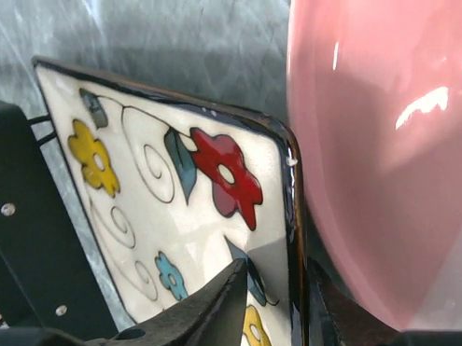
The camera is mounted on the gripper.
Which way, left or right, should the glossy pink plate at (401, 140) be dragged across the image to reach the flower-painted cream square plate at (168, 205)?
(A) right
(B) left

B

gripper goes 2.4 inches forward, fingertips short of the flower-painted cream square plate at (168, 205)?
(A) No
(B) Yes

A

From the camera's viewpoint, does the glossy pink plate at (401, 140) sit closer or farther than the flower-painted cream square plate at (168, 205)?
(A) closer
(B) farther

A

